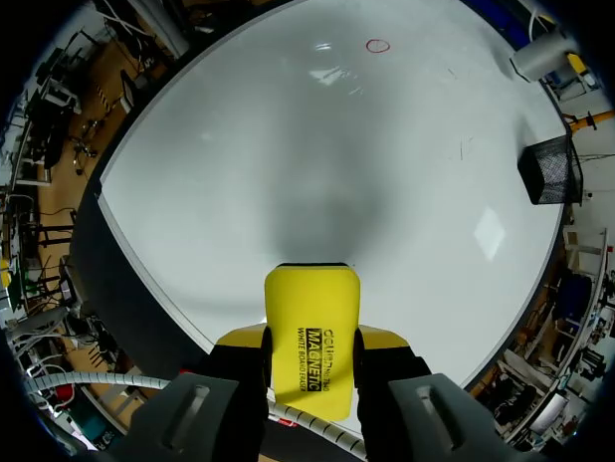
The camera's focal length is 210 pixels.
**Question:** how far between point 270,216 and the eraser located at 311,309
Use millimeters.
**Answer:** about 101 mm

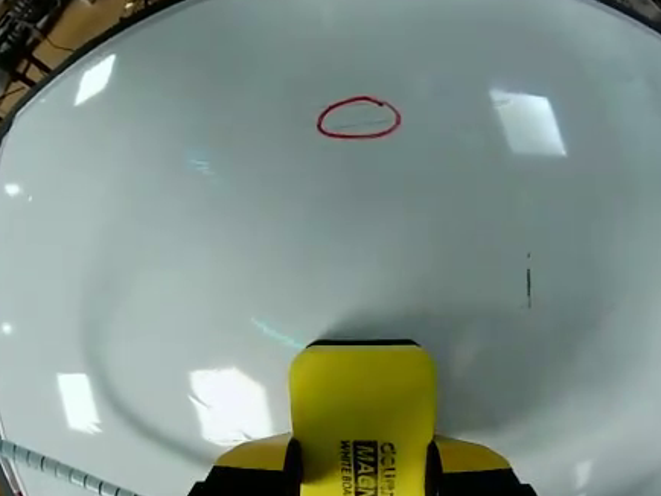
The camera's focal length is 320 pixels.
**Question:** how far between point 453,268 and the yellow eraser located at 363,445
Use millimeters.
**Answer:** about 77 mm

